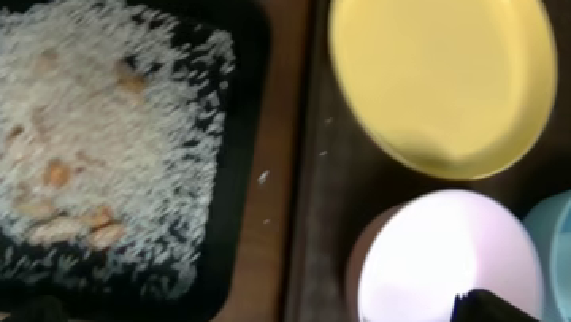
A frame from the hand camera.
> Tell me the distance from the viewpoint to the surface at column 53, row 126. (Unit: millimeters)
About 274 millimeters.
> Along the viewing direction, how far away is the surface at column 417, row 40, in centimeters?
About 36.9 centimeters.
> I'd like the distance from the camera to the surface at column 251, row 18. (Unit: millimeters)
About 294 millimeters.
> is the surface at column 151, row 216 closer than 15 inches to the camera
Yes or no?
Yes.
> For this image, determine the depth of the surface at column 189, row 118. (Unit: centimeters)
About 30.4 centimeters.
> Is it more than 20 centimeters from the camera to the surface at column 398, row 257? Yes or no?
Yes.
